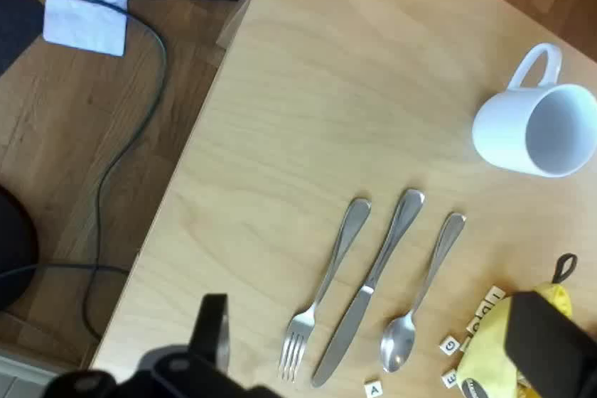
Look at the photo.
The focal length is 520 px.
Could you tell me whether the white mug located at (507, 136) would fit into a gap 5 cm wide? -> Nope
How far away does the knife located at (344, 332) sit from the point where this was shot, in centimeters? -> Approx. 58.6 cm
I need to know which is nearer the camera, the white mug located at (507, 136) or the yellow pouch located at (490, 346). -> The white mug
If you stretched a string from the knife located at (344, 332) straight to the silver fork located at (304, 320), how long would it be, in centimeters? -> Approx. 4.9 cm
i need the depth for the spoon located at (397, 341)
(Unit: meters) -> Approx. 0.591 m
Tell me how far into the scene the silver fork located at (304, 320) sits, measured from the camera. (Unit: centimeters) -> Approx. 57.4 cm
